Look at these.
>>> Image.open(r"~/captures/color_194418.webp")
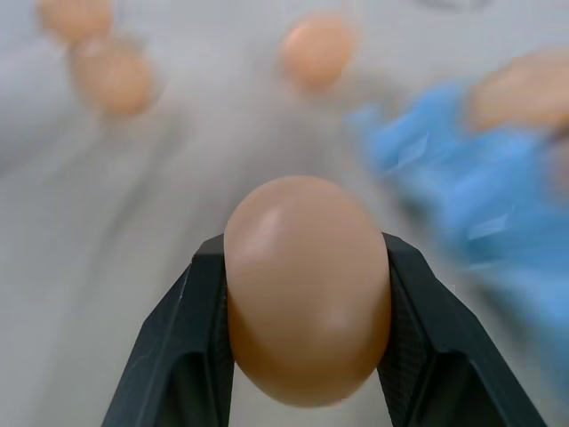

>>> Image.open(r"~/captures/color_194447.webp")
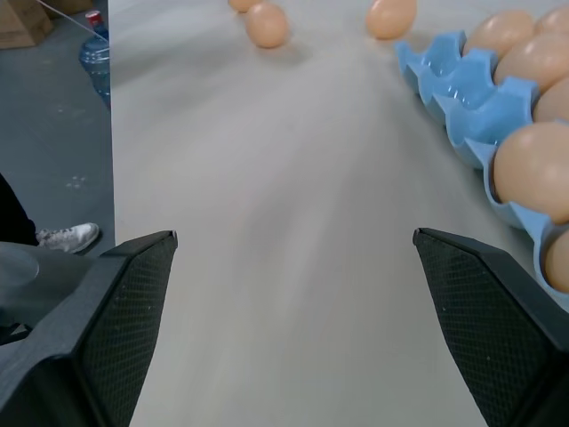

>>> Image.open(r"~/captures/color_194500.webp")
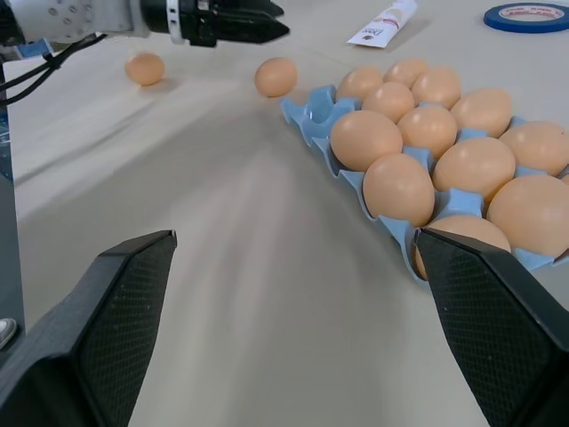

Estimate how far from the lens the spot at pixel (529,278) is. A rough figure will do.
0.07 m

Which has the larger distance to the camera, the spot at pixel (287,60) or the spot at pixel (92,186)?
the spot at pixel (287,60)

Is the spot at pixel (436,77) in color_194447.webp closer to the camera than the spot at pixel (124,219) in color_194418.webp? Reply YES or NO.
NO

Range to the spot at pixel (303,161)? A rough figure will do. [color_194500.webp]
0.30 m

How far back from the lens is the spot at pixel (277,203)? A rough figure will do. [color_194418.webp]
0.07 m

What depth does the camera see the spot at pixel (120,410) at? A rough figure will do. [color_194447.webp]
0.07 m

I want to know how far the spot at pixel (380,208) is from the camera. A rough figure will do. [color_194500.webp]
0.21 m

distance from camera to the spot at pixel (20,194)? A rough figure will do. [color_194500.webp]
0.31 m

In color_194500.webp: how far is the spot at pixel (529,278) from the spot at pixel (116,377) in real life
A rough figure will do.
0.08 m

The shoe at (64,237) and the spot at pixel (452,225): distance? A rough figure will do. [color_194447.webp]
1.23 m

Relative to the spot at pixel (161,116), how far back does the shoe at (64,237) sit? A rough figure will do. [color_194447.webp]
0.82 m

